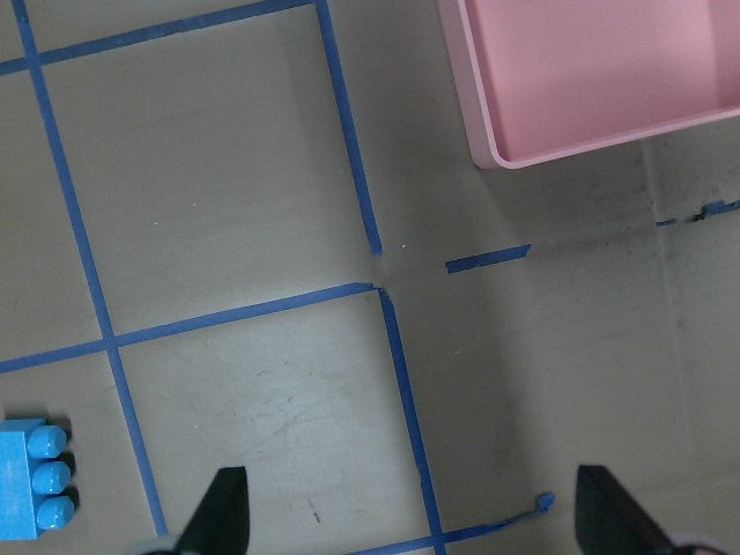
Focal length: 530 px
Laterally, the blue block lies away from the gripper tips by 30 centimeters left.
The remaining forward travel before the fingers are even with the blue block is 28 centimeters.
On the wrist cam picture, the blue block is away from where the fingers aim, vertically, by 14 centimeters down.
